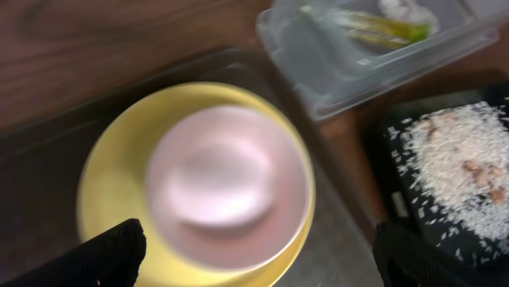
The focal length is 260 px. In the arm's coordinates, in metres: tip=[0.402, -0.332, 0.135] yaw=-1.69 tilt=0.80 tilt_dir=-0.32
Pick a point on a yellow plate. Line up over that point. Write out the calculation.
Yellow plate: pixel (112, 202)
Going straight down, the gripper lands at: (223, 232)
Error right in the picture ≈ -0.087 m
Error up in the picture ≈ 0.021 m
Picture right, in the arm's axes = (cos(yaw), sin(yaw)) = (cos(-1.69), sin(-1.69)) = (-0.119, -0.993)
Picture up, in the arm's axes = (-sin(yaw), cos(yaw)) = (0.993, -0.119)
Move = error right * picture right + error up * picture up = -0.087 * (-0.119, -0.993) + 0.021 * (0.993, -0.119) = (0.031, 0.084) m
New position = tip + move = (0.402, -0.332) + (0.031, 0.084) = (0.433, -0.248) m
Length of the move = sqrt(0.031^2 + 0.084^2) = 0.090 m
Lined up before moving (within 0.02 m)? 0.090 >= 0.02, so no
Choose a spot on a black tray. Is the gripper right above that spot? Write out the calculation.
Black tray: pixel (44, 148)
Going straight down, the gripper lands at: (223, 232)
Error right in the picture ≈ -0.151 m
Error up in the picture ≈ 0.065 m
Picture right, in the arm's axes = (cos(yaw), sin(yaw)) = (cos(-1.69), sin(-1.69)) = (-0.119, -0.993)
Picture up, in the arm's axes = (-sin(yaw), cos(yaw)) = (0.993, -0.119)
Move = error right * picture right + error up * picture up = -0.151 * (-0.119, -0.993) + 0.065 * (0.993, -0.119) = (0.083, 0.142) m
New position = tip + move = (0.402, -0.332) + (0.083, 0.142) = (0.485, -0.190) m
Length of the move = sqrt(0.083^2 + 0.142^2) = 0.164 m
Lined up (within 0.02 m)? 0.164 >= 0.02, so no
